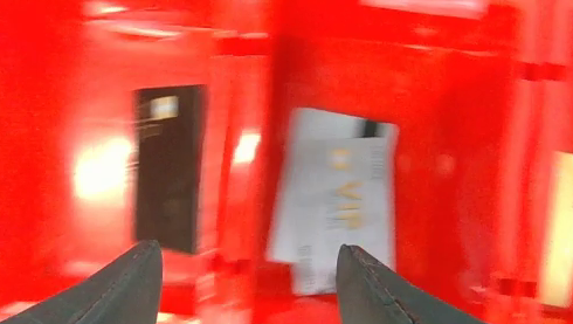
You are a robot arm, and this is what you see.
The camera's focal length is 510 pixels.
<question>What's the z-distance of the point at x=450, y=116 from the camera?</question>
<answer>~28.1cm.</answer>
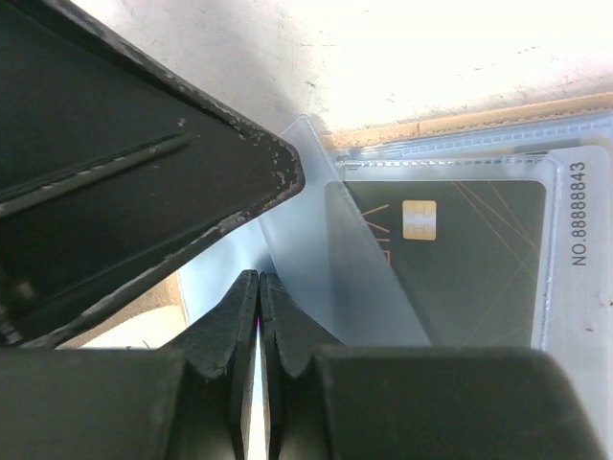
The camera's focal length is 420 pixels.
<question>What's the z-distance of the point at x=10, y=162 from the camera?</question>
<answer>~6.7cm.</answer>
